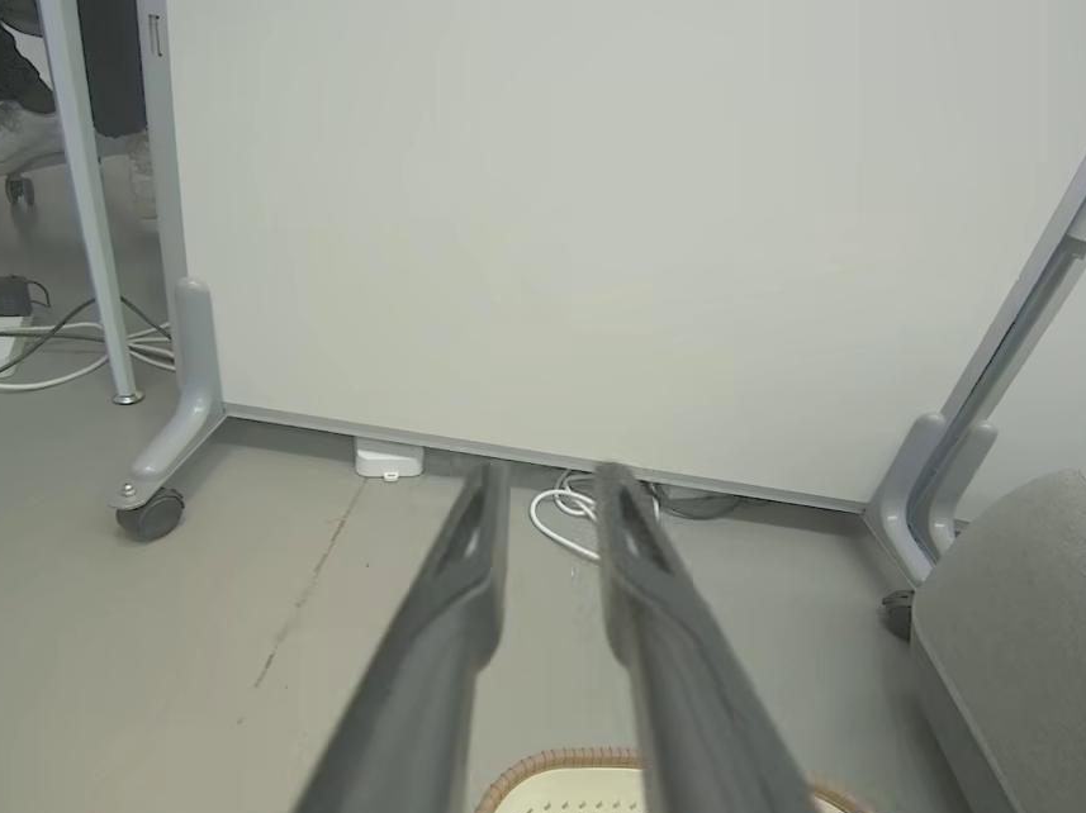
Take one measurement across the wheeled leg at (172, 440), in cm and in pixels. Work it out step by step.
Real size ≈ 26.7 cm
Opposite edges: (143, 537), (211, 317)
Apparent size = sqrt((211 - 143)^2 + (537 - 317)^2) = 230 px
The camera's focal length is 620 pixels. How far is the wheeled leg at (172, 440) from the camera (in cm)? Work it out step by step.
Distance = focal length * real size / apparent size = 620 * 26.7 / 230 = 72.0 cm
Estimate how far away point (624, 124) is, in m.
0.628
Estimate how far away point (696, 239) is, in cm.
69.2
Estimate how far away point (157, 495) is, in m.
0.677
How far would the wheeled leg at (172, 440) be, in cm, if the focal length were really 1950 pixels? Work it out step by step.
Distance = focal length * real size / apparent size = 1950 * 26.7 / 230 = 226.4 cm
